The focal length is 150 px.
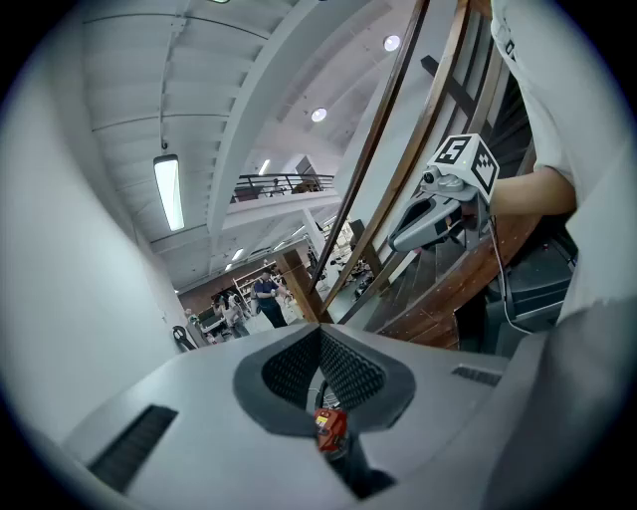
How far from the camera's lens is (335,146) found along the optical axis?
5.548 meters

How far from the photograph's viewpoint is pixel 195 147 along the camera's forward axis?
1045 millimetres

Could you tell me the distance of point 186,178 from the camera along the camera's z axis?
128.7cm

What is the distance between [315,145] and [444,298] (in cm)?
612.8

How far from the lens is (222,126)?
1.002 meters

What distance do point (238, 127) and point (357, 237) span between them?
78.64 inches

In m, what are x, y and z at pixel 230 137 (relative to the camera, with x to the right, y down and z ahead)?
(-0.783, -1.015, 1.038)

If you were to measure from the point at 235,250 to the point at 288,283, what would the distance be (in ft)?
13.161

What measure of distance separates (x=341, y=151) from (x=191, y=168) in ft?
20.756

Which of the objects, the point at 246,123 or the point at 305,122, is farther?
the point at 305,122

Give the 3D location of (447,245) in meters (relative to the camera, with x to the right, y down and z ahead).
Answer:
(1.004, -0.042, 0.946)

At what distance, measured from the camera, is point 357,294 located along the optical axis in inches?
104.75

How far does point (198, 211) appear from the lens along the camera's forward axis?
6.596 ft

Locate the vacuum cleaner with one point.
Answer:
[332, 428]

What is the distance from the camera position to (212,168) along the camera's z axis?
4.685ft

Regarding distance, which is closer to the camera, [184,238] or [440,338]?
[440,338]

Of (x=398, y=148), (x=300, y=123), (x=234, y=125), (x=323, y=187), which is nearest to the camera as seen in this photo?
(x=234, y=125)

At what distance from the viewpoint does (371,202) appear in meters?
2.020
